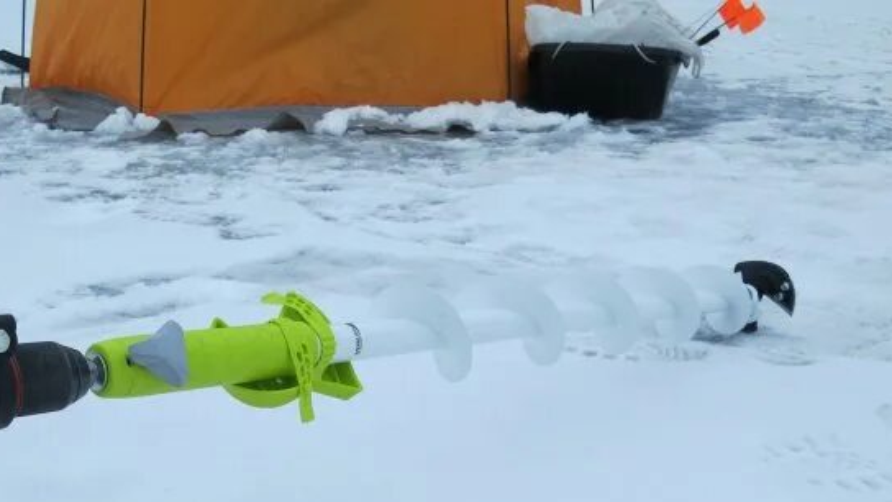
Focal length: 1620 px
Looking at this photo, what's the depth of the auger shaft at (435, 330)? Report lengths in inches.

48in.

